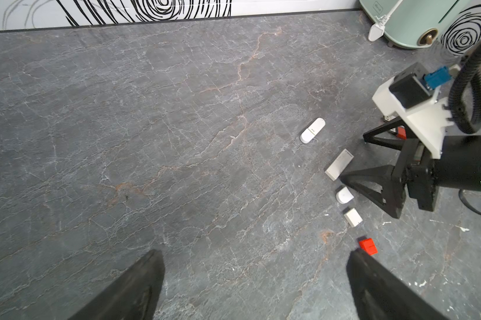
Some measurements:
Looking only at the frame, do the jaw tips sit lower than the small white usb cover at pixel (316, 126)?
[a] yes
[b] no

[a] yes

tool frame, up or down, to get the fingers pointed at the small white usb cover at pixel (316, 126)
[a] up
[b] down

[b] down

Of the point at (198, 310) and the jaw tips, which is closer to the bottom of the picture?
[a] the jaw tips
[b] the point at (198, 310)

[b] the point at (198, 310)

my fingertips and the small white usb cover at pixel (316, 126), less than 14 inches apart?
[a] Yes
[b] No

[a] Yes

